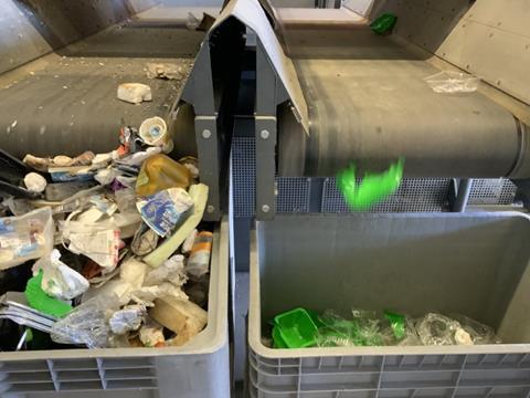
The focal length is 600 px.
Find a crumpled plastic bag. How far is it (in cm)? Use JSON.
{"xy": [87, 323], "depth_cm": 172.7}
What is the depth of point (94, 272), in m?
1.878
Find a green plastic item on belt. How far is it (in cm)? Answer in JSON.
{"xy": [369, 186], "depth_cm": 224.7}
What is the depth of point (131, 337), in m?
1.785
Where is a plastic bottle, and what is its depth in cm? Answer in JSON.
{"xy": [161, 175], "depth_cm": 196.0}
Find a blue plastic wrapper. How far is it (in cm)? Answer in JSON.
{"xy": [165, 209], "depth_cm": 190.9}
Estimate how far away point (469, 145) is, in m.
2.055
